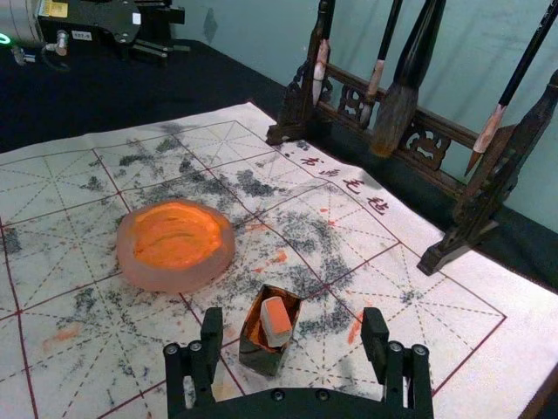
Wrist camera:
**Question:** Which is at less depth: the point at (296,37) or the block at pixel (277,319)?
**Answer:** Closer: the block at pixel (277,319)

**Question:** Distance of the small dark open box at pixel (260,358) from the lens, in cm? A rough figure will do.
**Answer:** It's 20 cm away.

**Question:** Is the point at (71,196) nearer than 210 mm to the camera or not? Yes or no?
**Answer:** no

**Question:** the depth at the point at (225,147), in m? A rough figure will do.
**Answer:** Approximately 0.44 m.

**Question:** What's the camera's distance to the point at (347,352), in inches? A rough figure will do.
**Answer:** Around 9 in.

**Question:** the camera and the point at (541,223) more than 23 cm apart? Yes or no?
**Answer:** yes

